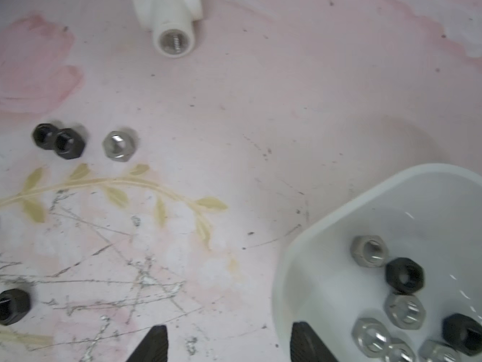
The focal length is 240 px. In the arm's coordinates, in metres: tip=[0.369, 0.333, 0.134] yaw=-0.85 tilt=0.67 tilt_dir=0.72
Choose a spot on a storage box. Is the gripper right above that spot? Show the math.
Storage box: pixel (284, 287)
Spot straight below the gripper: (228, 293)
Gap right in the picture ≈ 0.048 m
Gap up in the picture ≈ 0.006 m
Picture right, in the arm's axes = (cos(yaw), sin(yaw)) = (cos(-0.85), sin(-0.85)) = (0.660, -0.751)
Picture up, in the arm's axes = (-sin(yaw), cos(yaw)) = (0.751, 0.660)
Move = gap right × picture right + gap up × picture up = 0.048 × (0.660, -0.751) + 0.006 × (0.751, 0.660) = (0.036, -0.032) m
New position = tip + move = (0.369, 0.333) + (0.036, -0.032) = (0.405, 0.301) m
Distance to move = √(0.036² + (-0.032)²) = 0.048 m
Lined up (within 0.02 m)? 0.048 ≥ 0.02, so no
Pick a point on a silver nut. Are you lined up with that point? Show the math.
Silver nut: pixel (118, 146)
Spot straight below the gripper: (228, 293)
Gap right in the picture ≈ -0.107 m
Gap up in the picture ≈ 0.125 m
Picture right, in the arm's axes = (cos(yaw), sin(yaw)) = (cos(-0.85), sin(-0.85)) = (0.660, -0.751)
Picture up, in the arm's axes = (-sin(yaw), cos(yaw)) = (0.751, 0.660)
Move = gap right × picture right + gap up × picture up = -0.107 × (0.660, -0.751) + 0.125 × (0.751, 0.660) = (0.023, 0.163) m
New position = tip + move = (0.369, 0.333) + (0.023, 0.163) = (0.392, 0.496) m
Distance to move = √(0.023² + 0.163²) = 0.165 m
Lined up (within 0.02 m)? 0.165 ≥ 0.02, so no
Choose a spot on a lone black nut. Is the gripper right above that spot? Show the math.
Lone black nut: pixel (10, 306)
Spot straight below the gripper: (228, 293)
Gap right in the picture ≈ -0.187 m
Gap up in the picture ≈ -0.011 m
Picture right, in the arm's axes = (cos(yaw), sin(yaw)) = (cos(-0.85), sin(-0.85)) = (0.660, -0.751)
Picture up, in the arm's axes = (-sin(yaw), cos(yaw)) = (0.751, 0.660)
Move = gap right × picture right + gap up × picture up = -0.187 × (0.660, -0.751) + (-0.011) × (0.751, 0.660) = (-0.132, 0.133) m
New position = tip + move = (0.369, 0.333) + (-0.132, 0.133) = (0.237, 0.466) m
Distance to move = √((-0.132)² + 0.133²) = 0.187 m
Lined up (within 0.02 m)? 0.187 ≥ 0.02, so no
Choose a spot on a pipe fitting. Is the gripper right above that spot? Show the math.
Pipe fitting: pixel (172, 23)
Spot straight below the gripper: (228, 293)
Gap right in the picture ≈ -0.054 m
Gap up in the picture ≈ 0.228 m
Picture right, in the arm's axes = (cos(yaw), sin(yaw)) = (cos(-0.85), sin(-0.85)) = (0.660, -0.751)
Picture up, in the arm's axes = (-sin(yaw), cos(yaw)) = (0.751, 0.660)
Move = gap right × picture right + gap up × picture up = -0.054 × (0.660, -0.751) + 0.228 × (0.751, 0.660) = (0.136, 0.191) m
New position = tip + move = (0.369, 0.333) + (0.136, 0.191) = (0.505, 0.524) m
Distance to move = √(0.136² + 0.191²) = 0.234 m
Lined up (within 0.02 m)? 0.234 ≥ 0.02, so no
